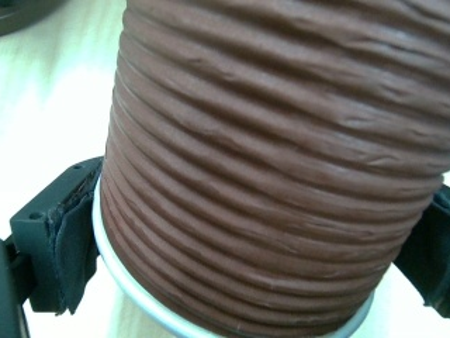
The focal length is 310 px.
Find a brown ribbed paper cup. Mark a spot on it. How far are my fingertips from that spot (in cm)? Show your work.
Where the fingertips would meet: at (231, 189), depth ≈ 11.4 cm
Brown ribbed paper cup: at (287, 162), depth ≈ 4.7 cm
Ahead = object depth - fingertip depth = 4.7 - 11.4 = -6.7 cm
Right of the fingertips ≈ 0.3 cm
Down from the fingertips ≈ -0.8 cm
Distance = √(ahead² + right² + down²) = √((-6.7)² + 0.3² + (-0.8)²) = 6.8 cm
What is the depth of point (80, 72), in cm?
15.7
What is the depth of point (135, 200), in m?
0.059
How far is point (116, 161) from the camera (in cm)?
6.3
